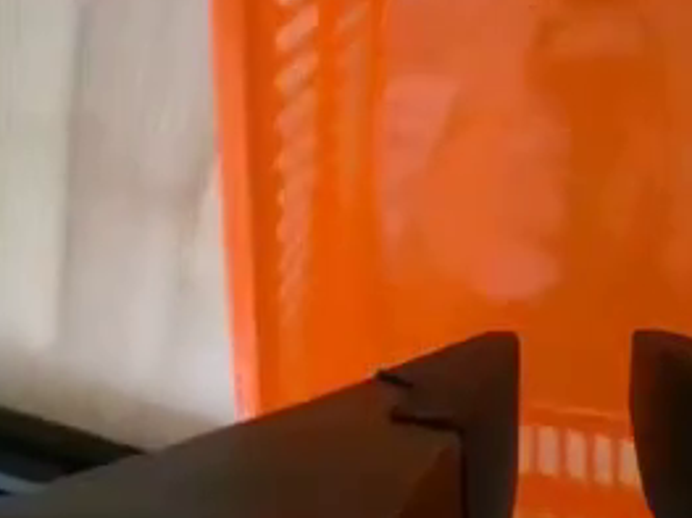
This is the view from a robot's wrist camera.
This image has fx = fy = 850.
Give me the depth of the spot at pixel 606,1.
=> It's roughly 5.6 in from the lens.
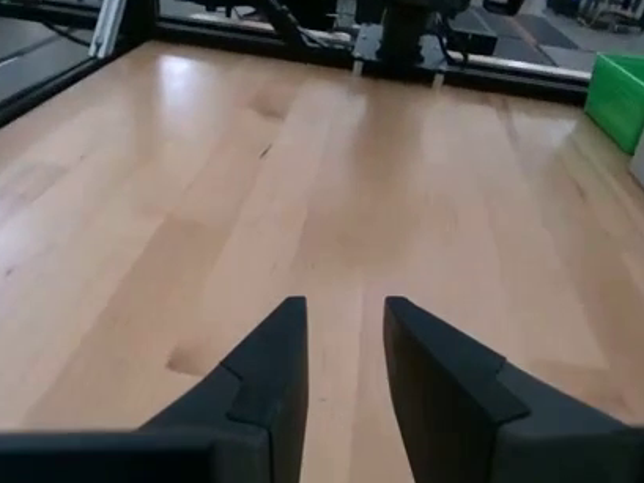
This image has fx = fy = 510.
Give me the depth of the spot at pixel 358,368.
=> It's roughly 10.4 in from the lens.
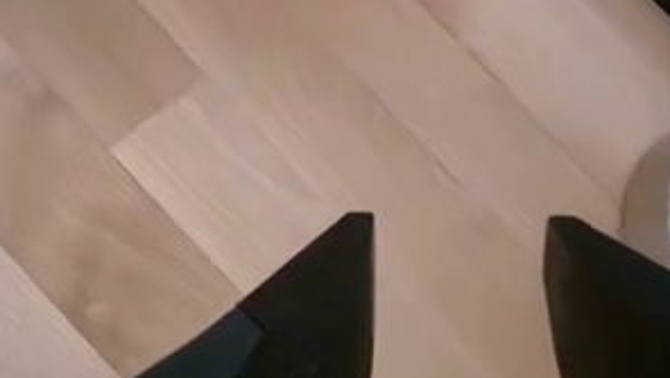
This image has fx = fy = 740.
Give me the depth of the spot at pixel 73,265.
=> It's roughly 10.4 in from the lens.
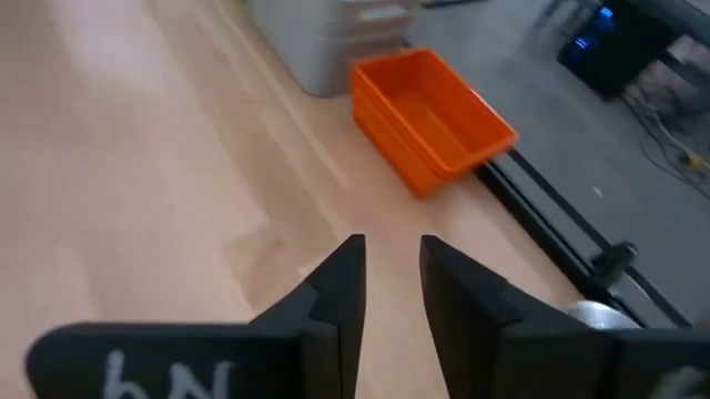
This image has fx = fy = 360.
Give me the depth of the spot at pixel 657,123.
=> It's roughly 85.3 in from the lens.
